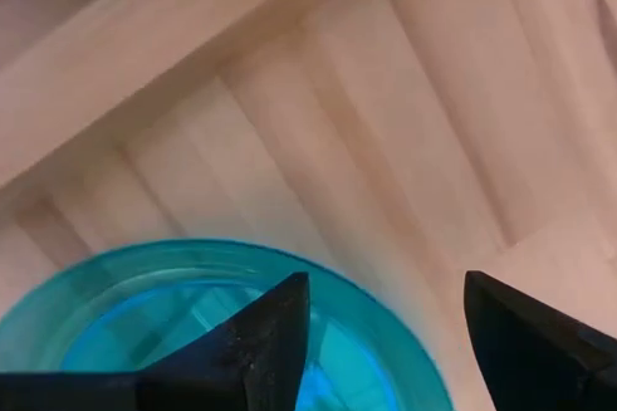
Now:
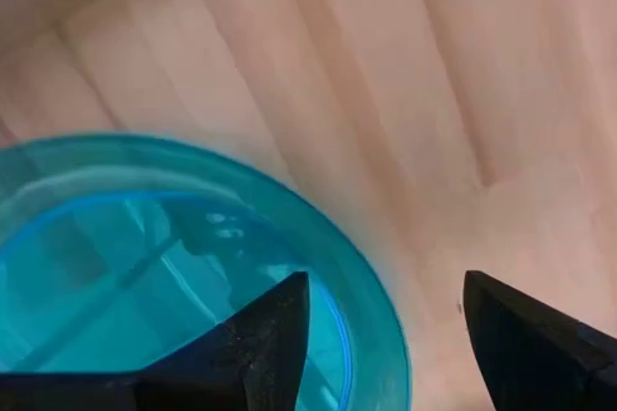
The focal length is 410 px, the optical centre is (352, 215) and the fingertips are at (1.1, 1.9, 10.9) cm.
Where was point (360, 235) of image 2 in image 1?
[398, 302]
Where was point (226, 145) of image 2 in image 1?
[269, 234]
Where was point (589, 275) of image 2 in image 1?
out of view
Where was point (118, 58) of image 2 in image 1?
[172, 166]
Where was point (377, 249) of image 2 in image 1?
[418, 316]
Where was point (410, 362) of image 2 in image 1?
out of view
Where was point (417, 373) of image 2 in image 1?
out of view
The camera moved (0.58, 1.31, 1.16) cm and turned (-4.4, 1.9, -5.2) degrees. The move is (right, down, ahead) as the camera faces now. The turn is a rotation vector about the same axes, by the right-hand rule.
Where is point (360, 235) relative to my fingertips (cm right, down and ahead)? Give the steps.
In image 1: (398, 302)
Lens distortion: small
Without the rotation = (398, 302) rotated by (4.4, -1.9, 5.2) degrees = (377, 273)
Parallax in y = 273 - 235 = 38 px
Pixels from centre = 273 - 215 = 58 px
Depth = (focal length * move down - pixels from centre * move ahead) / parallax = (410 * 1.31 - 58 * 1.16) / 38 = (537.1 - 67.28) / 38 = 469.82 / 38 = 12.4 cm
Right of the camera = (x - centre x) * depth / focal length = (360 - 352) * 12.4 / 410 = 0.2 cm
Down from the camera = (y - centre y) * depth / focal length = (235 - 215) * 12.4 / 410 = 0.6 cm
From the fingertips = (right, down, depth) - fingertips = (0.2, 0.6, 12.4) - (1.1, 1.9, 10.9) = (-0.9, -1.3, 1.5) cm
Between the fingers? no
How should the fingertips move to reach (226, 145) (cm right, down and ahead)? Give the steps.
In image 1: (269, 234)
Lens distortion: small
Without the rotation = (269, 234) rotated by (4.4, -1.9, 5.2) degrees = (255, 194)
Parallax in y = 194 - 145 = 49 px
Pixels from centre = 194 - 215 = -21 px
Depth = (focal length * move down - pixels from centre * move ahead) / parallax = (410 * 1.31 - (-21) * 1.16) / 49 = (537.1 - (-24.36)) / 49 = 561.46 / 49 = 11.5 cm
Right of the camera = (x - centre x) * depth / focal length = (226 - 352) * 11.5 / 410 = -3.5 cm
Down from the camera = (y - centre y) * depth / focal length = (145 - 215) * 11.5 / 410 = -2.0 cm
From the fingertips = (right, down, depth) - fingertips = (-3.5, -2.0, 11.5) - (1.1, 1.9, 10.9) = (-4.6, -3.9, 0.6) cm
Between the fingers? no
